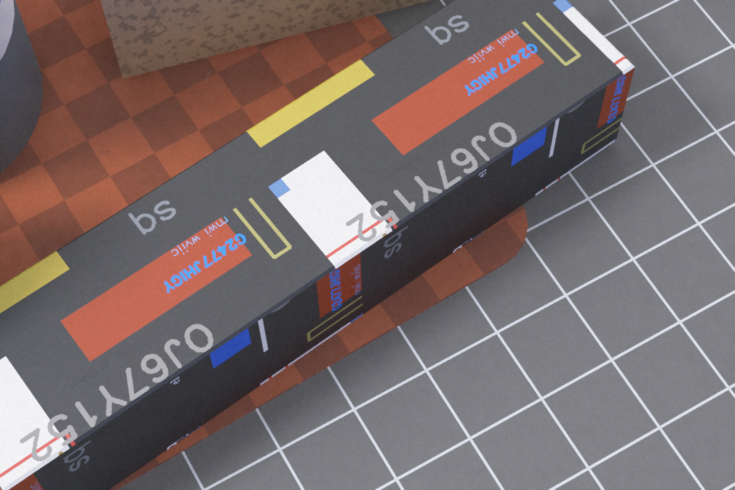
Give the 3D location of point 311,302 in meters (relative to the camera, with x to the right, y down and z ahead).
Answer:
(-0.015, 0.015, 0.389)

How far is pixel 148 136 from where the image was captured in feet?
1.472

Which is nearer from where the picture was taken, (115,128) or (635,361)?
(635,361)

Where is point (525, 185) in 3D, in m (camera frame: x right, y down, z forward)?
(0.046, -0.017, 0.425)

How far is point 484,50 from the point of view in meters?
0.413

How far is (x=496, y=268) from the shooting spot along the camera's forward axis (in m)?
0.427

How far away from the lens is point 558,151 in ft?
1.382

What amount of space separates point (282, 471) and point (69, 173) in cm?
11.5

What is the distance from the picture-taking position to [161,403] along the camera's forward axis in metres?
0.376

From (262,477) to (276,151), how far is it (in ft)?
0.289

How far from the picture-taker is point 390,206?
39.0cm

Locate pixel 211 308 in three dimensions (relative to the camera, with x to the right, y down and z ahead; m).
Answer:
(-0.040, 0.016, 0.377)

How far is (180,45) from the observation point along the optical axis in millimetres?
452

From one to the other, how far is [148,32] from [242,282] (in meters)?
0.101

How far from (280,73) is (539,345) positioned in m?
0.119

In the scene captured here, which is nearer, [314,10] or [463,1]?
[463,1]

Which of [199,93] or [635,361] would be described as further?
[199,93]

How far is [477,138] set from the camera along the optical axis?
0.400 meters

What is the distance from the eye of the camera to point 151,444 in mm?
391

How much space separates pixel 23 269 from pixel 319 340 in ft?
0.296
